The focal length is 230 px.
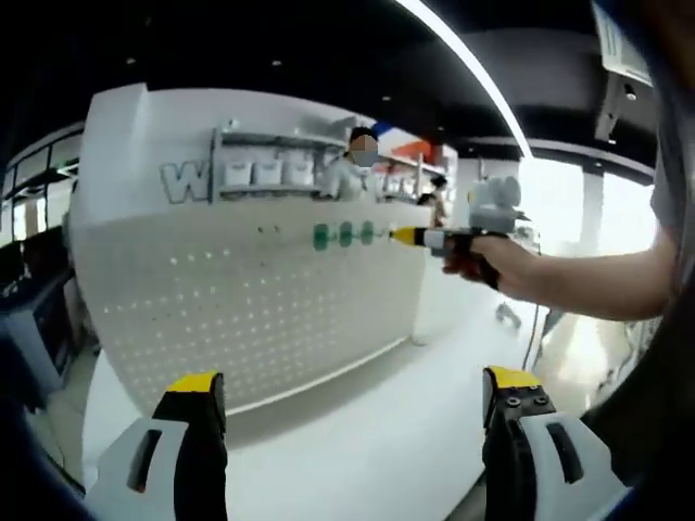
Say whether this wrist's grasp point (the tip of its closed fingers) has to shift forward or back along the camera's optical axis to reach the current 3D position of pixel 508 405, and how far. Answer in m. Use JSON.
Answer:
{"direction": "back", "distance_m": 0.061}

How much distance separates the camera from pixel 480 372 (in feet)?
1.540

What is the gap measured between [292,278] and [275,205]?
11.8 cm

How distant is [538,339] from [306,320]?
76.0cm

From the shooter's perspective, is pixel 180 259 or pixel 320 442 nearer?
pixel 180 259

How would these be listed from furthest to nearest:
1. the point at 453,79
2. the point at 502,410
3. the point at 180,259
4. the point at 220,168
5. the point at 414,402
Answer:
the point at 453,79 → the point at 220,168 → the point at 414,402 → the point at 180,259 → the point at 502,410

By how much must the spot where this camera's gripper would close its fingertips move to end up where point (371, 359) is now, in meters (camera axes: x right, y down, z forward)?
(0.055, 0.185, 0.419)

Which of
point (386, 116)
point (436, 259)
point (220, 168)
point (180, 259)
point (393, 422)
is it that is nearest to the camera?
point (180, 259)

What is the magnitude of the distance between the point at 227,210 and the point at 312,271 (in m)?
0.172

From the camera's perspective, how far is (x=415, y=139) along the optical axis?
408.0 centimetres

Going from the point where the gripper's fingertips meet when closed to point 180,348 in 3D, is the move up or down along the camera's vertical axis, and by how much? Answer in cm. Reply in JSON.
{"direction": "down", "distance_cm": 7.5}

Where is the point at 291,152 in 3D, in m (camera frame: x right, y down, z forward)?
(-0.761, -1.448, 2.644)

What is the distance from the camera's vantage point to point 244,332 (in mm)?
327

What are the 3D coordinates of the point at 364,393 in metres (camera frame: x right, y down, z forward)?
(0.028, 0.268, 0.432)

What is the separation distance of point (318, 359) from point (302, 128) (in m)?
3.065

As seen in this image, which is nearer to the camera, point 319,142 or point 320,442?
point 320,442

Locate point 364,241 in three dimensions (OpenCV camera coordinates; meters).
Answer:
(0.025, -0.045, 0.437)

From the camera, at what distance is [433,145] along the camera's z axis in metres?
4.287

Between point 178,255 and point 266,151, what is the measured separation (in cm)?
270.5

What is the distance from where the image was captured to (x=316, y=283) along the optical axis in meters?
0.392

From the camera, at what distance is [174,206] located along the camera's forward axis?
1934mm

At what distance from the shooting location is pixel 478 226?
257mm

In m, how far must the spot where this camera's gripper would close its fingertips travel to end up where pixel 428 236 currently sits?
0.223

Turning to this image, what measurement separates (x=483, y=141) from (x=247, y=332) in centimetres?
549.6

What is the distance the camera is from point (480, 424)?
31.9 centimetres

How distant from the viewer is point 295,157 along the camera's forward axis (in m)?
2.708
